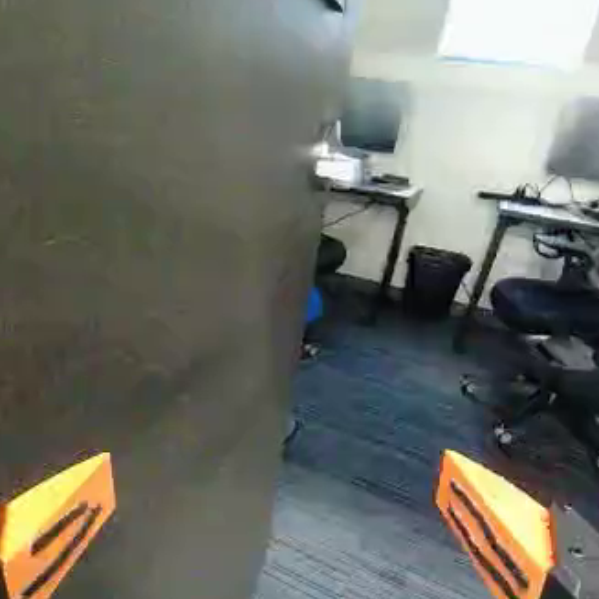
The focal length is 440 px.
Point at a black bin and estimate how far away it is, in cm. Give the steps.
Location: (438, 272)
Edge pixels: (429, 317), (442, 249)
Apparent span = √((442 − 429)² + (317 − 249)²) = 69 px
True span ≈ 43.2 cm
Depth = focal length × true span / apparent span = 440 × 43.2 / 69 = 275.5 cm
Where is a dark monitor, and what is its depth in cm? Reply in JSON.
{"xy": [372, 112], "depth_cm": 253.6}
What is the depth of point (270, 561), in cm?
118.2
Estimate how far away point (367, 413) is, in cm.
183.7
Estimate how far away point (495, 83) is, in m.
2.387
